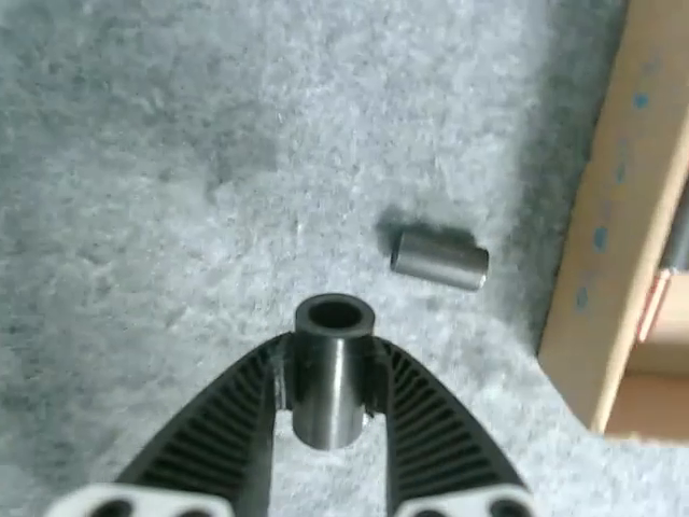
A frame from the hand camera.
Prompt: Could you work out the distance between the cardboard box seen at (x=609, y=217) and the dark metal sleeve seen at (x=333, y=388)? A rough figure will do. Reply in plain English.
Response: About 11 cm.

Prompt: closer to camera: the surface at (x=551, y=455) or the dark metal sleeve seen at (x=333, y=388)? Reply in plain English.
Response: The dark metal sleeve seen at (x=333, y=388) is the nearer one.

Prompt: What depth does the camera see the cardboard box seen at (x=609, y=217) at? A rough figure will do. Reply in plain English.
Response: I'd estimate 16 cm.

Prompt: Report the depth value at the surface at (x=587, y=363). A rough figure will do. Reply in plain English.
Response: It's about 16 cm away.

Prompt: Estimate the distance that separates the surface at (x=551, y=455) and the surface at (x=116, y=99). A rough figure will do. Reply in plain English.
Response: That's roughly 23 cm.

Prompt: Can you tell how far the surface at (x=429, y=502) is from the camera? A rough figure will do. Reply in plain English.
Response: Depth: 7 cm.

Prompt: The surface at (x=650, y=28): more than 25 cm from the lens or not? (yes/no)
Response: No.

Prompt: What's the depth of the surface at (x=85, y=197) in this frame? A rough figure will do. Reply in plain English.
Response: Its depth is about 19 cm.

